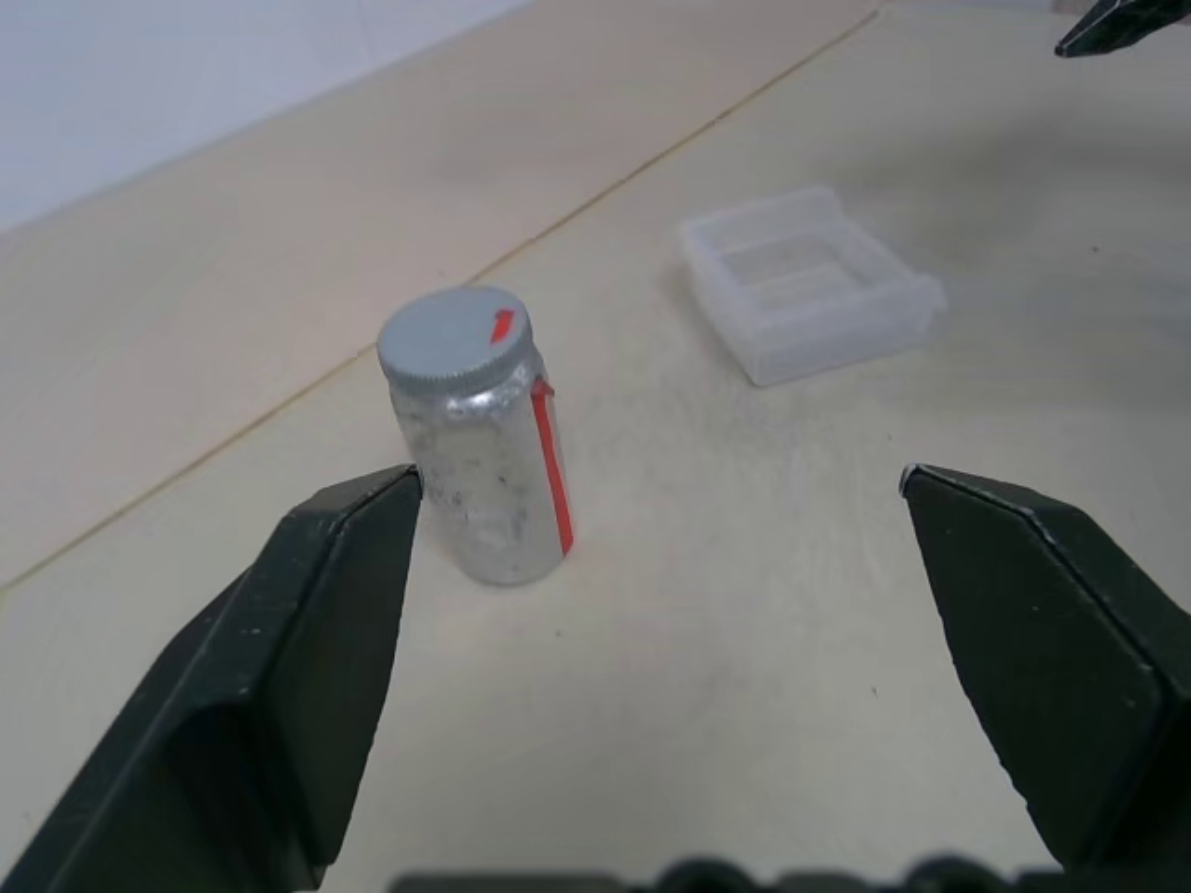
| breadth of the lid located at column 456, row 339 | 4.6 cm |
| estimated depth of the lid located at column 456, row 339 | 22.8 cm |
